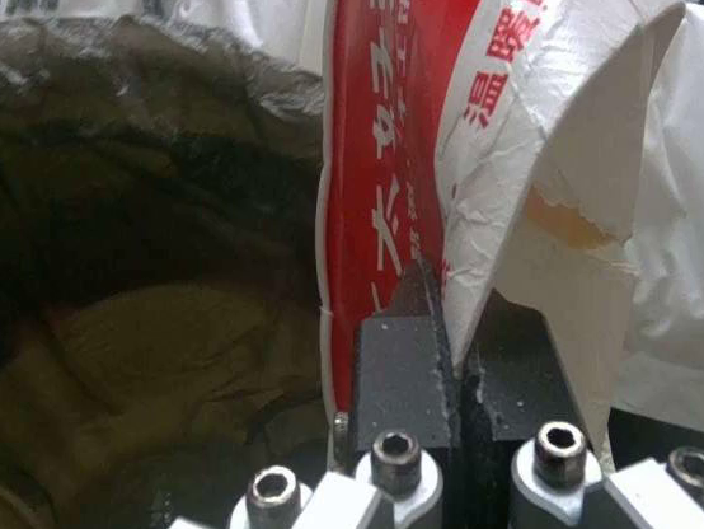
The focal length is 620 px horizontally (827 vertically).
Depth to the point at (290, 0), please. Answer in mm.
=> 567
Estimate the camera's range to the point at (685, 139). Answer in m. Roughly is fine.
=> 0.47
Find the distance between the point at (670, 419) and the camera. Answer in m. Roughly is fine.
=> 0.50
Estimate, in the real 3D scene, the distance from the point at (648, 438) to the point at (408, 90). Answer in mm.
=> 500
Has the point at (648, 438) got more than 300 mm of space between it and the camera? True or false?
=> True.
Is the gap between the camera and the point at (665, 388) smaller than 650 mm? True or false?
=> True.
